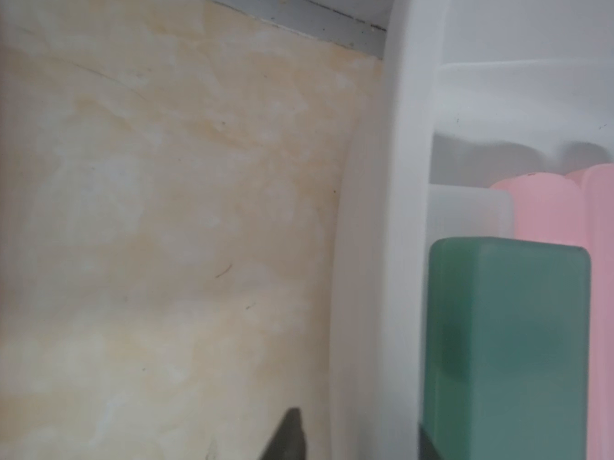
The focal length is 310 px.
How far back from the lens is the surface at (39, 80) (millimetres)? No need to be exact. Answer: around 122 millimeters
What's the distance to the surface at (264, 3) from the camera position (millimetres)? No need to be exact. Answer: around 149 millimeters
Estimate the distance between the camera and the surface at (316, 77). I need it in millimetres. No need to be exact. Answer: around 154 millimeters
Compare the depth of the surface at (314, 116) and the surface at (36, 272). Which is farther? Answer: the surface at (314, 116)
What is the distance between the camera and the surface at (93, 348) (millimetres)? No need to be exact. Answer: around 121 millimeters
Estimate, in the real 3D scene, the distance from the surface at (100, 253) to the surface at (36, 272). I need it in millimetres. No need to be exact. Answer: around 19 millimeters
